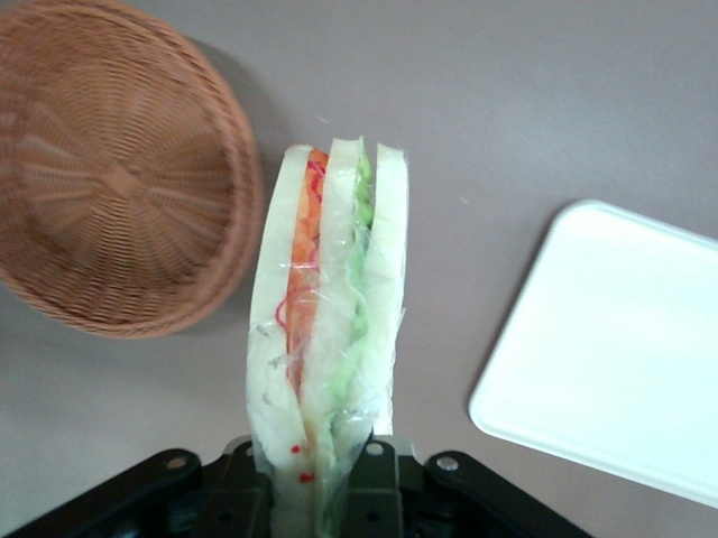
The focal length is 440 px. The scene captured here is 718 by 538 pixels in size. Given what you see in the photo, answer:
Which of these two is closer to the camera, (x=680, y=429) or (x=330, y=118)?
(x=330, y=118)

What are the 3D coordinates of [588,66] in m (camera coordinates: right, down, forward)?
(0.195, -0.179, 0.371)

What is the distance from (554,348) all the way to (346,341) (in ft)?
1.289

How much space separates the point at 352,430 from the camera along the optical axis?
0.356 feet

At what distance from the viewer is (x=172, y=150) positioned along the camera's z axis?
403 millimetres

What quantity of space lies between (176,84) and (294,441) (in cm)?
38.1

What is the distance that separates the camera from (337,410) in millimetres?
108

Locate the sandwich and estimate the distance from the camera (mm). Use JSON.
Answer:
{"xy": [329, 336], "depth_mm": 112}

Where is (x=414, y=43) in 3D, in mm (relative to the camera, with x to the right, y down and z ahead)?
(46, -201, 376)

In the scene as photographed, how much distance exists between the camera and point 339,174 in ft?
0.438

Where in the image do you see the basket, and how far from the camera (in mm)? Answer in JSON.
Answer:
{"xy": [113, 181], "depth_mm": 415}

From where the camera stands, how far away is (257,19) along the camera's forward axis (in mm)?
378

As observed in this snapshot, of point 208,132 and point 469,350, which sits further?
point 469,350

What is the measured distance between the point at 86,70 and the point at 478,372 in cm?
47.6

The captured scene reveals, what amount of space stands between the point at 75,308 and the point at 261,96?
0.901ft

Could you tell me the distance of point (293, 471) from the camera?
0.104 metres

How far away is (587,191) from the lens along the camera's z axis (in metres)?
0.401

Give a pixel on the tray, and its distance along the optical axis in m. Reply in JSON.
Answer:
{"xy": [617, 349], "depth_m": 0.440}

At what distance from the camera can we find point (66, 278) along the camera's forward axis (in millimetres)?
440
